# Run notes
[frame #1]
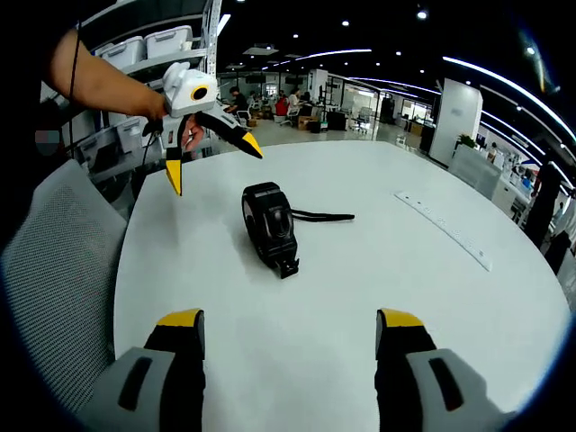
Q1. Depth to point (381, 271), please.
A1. around 0.8 feet

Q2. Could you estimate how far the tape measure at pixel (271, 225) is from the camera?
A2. around 0.7 feet

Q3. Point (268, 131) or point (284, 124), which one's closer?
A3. point (268, 131)

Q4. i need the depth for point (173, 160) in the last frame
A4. around 0.7 feet

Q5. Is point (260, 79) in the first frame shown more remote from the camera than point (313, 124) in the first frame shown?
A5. yes

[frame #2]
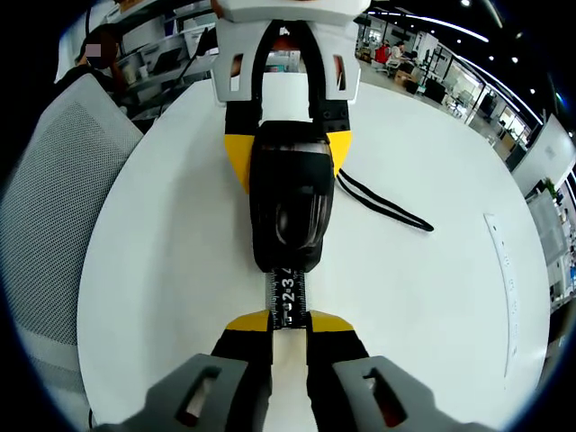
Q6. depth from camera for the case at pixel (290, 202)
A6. around 0.3 feet

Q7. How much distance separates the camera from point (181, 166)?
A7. around 0.6 feet

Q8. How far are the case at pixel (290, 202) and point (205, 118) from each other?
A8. around 0.8 feet

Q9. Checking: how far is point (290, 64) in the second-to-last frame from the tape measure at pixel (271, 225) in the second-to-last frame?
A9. around 21.5 feet

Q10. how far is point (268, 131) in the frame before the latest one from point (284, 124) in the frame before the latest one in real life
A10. around 3.1 feet

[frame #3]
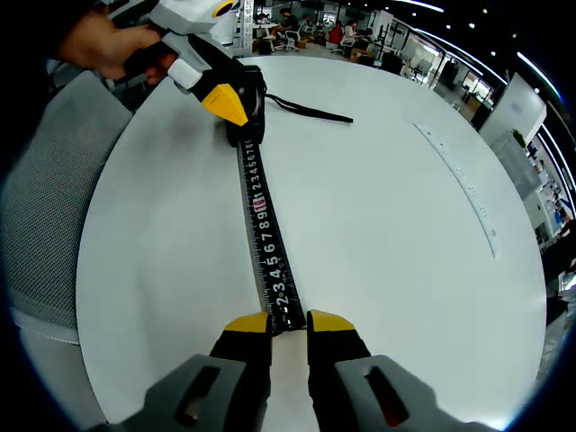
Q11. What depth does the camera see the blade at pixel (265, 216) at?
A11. around 0.5 feet

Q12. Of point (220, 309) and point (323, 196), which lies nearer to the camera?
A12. point (220, 309)

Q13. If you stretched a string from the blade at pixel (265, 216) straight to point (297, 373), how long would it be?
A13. around 0.4 feet

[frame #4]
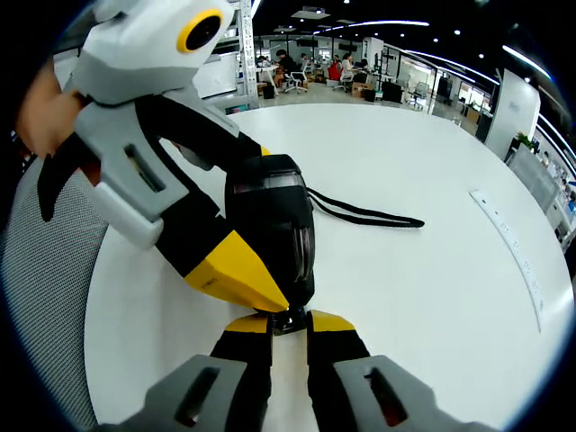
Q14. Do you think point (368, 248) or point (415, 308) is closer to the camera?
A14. point (415, 308)

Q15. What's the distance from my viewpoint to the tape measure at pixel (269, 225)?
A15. around 0.3 feet

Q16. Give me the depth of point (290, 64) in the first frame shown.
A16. around 14.6 feet

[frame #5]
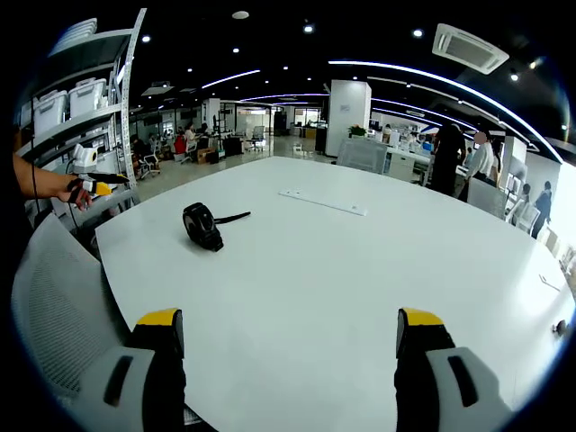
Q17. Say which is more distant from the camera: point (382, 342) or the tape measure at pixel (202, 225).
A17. the tape measure at pixel (202, 225)

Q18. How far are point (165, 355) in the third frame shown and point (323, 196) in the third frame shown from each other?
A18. around 0.7 feet

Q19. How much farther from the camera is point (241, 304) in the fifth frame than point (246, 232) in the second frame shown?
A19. 0.4 feet

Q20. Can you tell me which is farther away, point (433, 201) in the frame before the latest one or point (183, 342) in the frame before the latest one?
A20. point (433, 201) in the frame before the latest one

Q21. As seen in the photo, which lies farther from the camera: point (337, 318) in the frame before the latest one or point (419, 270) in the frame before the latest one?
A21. point (419, 270) in the frame before the latest one

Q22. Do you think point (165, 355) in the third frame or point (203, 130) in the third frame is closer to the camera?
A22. point (165, 355) in the third frame

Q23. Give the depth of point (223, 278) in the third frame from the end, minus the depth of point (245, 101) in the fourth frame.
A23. -2.1 feet

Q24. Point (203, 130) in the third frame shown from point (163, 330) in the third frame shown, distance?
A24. around 0.8 feet

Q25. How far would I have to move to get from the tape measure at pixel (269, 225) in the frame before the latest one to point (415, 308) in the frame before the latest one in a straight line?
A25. around 0.4 feet

